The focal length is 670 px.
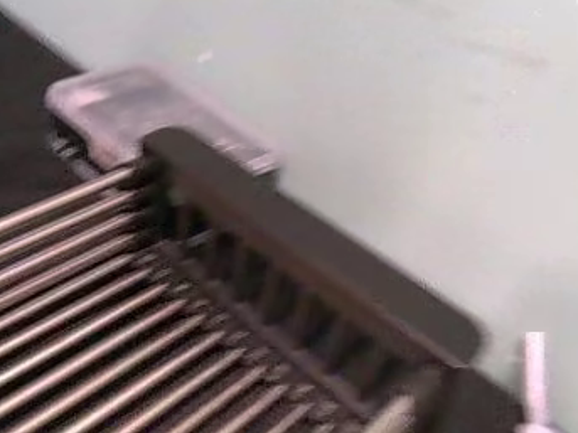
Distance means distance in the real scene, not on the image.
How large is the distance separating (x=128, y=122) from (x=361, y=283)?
22.6 cm

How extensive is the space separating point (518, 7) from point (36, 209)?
0.247m

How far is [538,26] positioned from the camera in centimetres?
30.5

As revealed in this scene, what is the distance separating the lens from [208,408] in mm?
325

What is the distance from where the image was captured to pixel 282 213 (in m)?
0.337

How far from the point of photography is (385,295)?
300 mm

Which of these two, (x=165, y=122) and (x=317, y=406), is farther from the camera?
(x=165, y=122)

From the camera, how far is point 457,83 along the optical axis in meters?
0.344

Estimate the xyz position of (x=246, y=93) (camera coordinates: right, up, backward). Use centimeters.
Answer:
(-2.9, 8.4, -46.5)

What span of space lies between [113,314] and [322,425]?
0.129 metres

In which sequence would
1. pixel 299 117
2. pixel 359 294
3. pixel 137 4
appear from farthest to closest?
pixel 137 4 > pixel 299 117 > pixel 359 294

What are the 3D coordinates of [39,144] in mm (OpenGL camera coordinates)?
(-190, 55, -507)

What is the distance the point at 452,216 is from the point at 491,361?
0.302 feet

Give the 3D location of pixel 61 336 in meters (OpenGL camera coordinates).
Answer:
(-0.124, -0.065, -0.356)

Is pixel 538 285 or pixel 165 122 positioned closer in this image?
pixel 538 285

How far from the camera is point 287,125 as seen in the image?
448mm

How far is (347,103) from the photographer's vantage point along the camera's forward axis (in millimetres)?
402

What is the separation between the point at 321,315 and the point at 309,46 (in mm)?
168

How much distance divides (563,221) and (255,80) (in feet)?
0.732

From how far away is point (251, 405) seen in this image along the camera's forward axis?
0.332 metres

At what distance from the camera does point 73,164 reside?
0.483m

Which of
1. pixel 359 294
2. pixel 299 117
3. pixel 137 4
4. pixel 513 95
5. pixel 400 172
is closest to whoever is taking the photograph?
pixel 359 294

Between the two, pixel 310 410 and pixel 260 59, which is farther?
pixel 260 59
